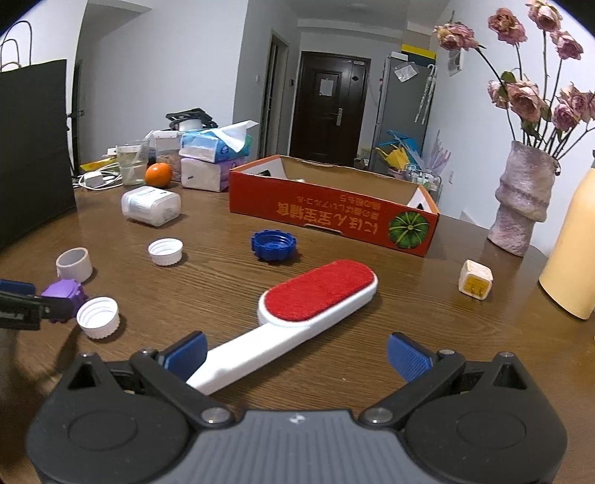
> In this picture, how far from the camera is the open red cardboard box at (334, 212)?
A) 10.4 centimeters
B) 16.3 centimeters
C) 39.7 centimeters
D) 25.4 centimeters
C
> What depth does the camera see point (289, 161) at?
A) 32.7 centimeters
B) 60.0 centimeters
B
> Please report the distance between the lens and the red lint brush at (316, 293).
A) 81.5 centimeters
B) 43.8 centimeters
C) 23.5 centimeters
C
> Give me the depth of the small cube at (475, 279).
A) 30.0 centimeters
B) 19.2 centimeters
A
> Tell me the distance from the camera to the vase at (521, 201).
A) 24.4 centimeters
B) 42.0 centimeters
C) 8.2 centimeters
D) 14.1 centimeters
B
